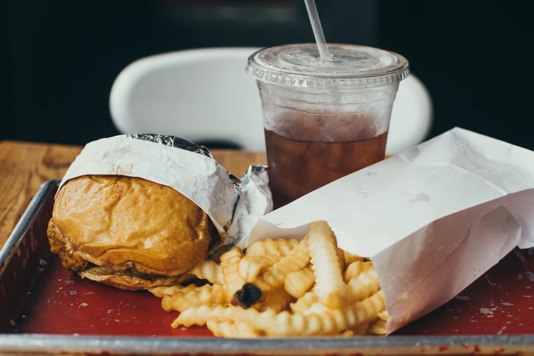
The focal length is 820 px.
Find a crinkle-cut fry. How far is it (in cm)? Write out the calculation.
Location: (312, 320)
Edges: (236, 320), (382, 309)
Span in pixels = sqrt((382 - 236)**2 + (320 - 309)**2) = 146 px
True span ~ 7.5 cm
Depth = focal length * true span / span in pixels = 820 * 7.5 / 146 = 42.1 cm
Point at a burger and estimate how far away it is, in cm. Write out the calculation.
Location: (128, 232)
Edges: (51, 219), (208, 244)
Span in pixels = sqrt((208 - 51)**2 + (244 - 219)**2) = 159 px
True span ~ 9.1 cm
Depth = focal length * true span / span in pixels = 820 * 9.1 / 159 = 46.9 cm
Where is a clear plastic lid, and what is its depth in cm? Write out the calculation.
Location: (326, 72)
Edges: (246, 66), (408, 69)
Span in pixels = sqrt((408 - 246)**2 + (69 - 66)**2) = 162 px
True span ~ 10.4 cm
Depth = focal length * true span / span in pixels = 820 * 10.4 / 162 = 52.6 cm
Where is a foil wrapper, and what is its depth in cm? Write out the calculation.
Location: (183, 177)
Edges: (88, 143), (271, 209)
Span in pixels = sqrt((271 - 88)**2 + (209 - 143)**2) = 195 px
True span ~ 11.8 cm
Depth = focal length * true span / span in pixels = 820 * 11.8 / 195 = 49.6 cm
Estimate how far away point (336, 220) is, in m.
0.475
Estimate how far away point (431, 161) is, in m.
0.540
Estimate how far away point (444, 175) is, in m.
0.517
